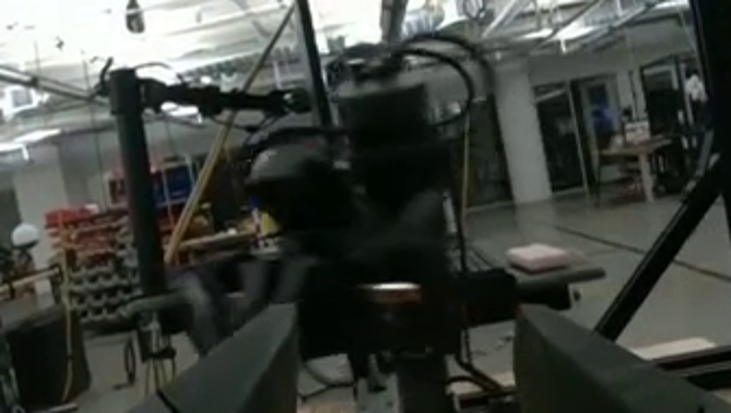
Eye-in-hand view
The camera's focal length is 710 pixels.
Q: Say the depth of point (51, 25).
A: Approximately 478.5 centimeters.
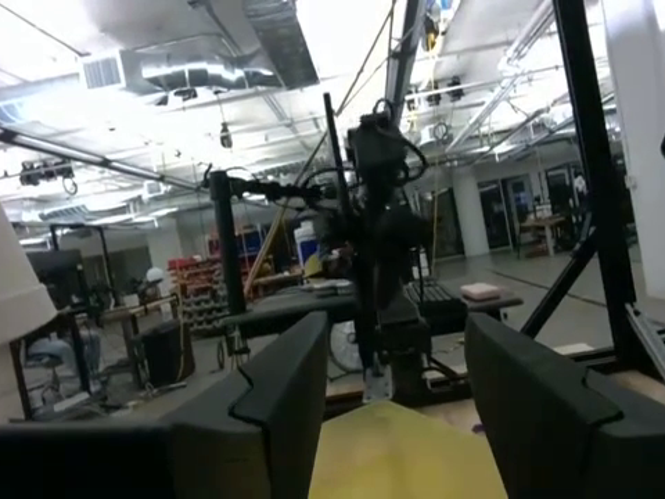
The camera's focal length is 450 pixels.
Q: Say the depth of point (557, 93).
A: Approximately 491.3 centimeters.
